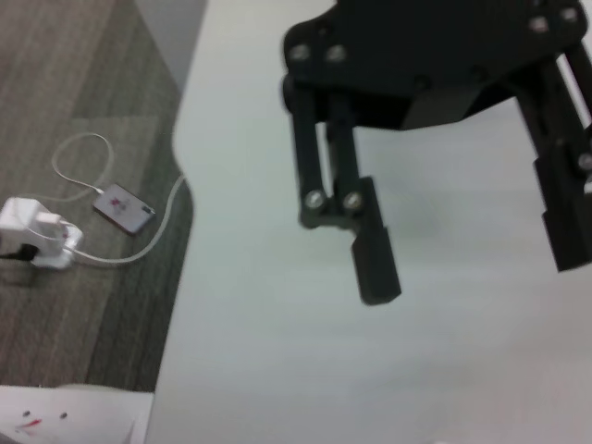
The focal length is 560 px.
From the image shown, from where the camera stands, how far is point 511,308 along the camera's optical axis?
248 mm

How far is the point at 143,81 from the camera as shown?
1.479 meters

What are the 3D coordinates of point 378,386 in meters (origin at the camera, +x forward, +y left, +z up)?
(0.240, -0.033, -0.070)

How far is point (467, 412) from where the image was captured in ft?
0.753

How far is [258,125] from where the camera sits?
0.330 metres

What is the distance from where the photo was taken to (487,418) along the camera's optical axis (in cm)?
22.7

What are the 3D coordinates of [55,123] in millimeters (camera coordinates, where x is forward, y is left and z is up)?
(1461, 639, 258)

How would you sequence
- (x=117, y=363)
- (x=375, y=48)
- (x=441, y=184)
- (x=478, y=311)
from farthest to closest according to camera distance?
(x=117, y=363), (x=441, y=184), (x=478, y=311), (x=375, y=48)

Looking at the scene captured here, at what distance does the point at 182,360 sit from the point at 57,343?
100.5 cm

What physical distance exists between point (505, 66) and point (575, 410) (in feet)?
0.475

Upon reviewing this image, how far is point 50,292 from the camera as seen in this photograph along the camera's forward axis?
1209 mm

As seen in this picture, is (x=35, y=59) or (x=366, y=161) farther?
(x=35, y=59)

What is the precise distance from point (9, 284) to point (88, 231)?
0.200 m

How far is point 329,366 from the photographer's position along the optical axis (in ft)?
0.812

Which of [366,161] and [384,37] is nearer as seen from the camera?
[384,37]

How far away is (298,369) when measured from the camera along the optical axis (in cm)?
24.9

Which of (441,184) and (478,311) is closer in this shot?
(478,311)

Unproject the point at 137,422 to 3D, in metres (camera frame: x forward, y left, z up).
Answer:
(0.747, 0.218, -0.263)

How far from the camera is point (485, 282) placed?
25.6cm

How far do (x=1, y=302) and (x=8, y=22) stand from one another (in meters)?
0.959

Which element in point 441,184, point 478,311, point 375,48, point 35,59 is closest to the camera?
point 375,48

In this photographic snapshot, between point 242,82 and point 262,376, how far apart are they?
0.187 metres
